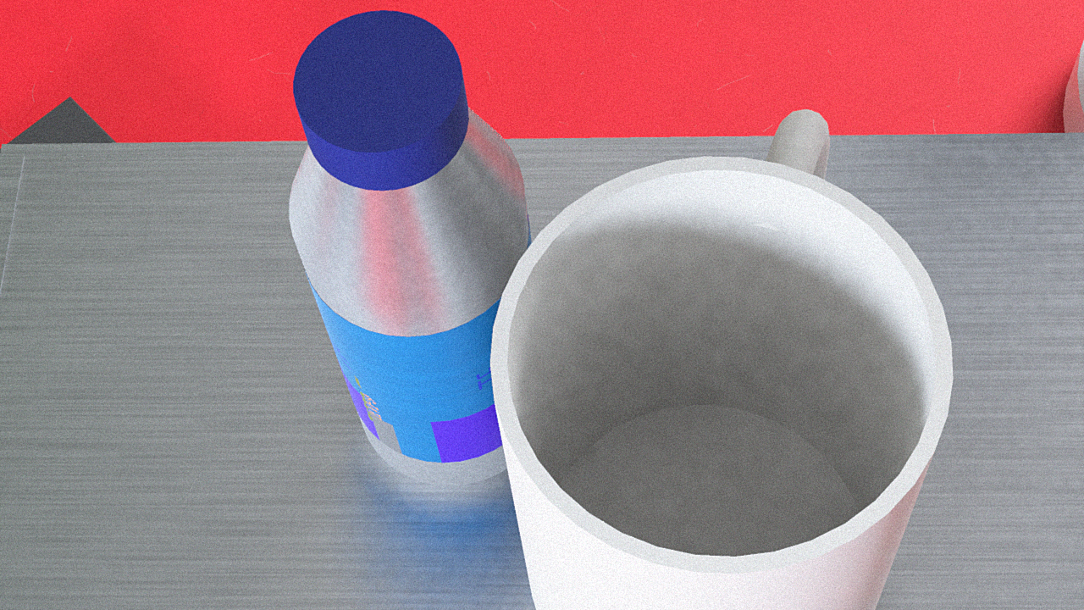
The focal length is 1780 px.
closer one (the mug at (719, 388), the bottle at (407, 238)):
bottle
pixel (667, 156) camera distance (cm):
46
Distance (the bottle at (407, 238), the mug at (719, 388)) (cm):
12
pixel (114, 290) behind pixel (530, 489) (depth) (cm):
14
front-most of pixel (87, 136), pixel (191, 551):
pixel (191, 551)
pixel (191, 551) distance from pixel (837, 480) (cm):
15
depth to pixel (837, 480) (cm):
42
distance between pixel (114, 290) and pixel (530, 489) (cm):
18
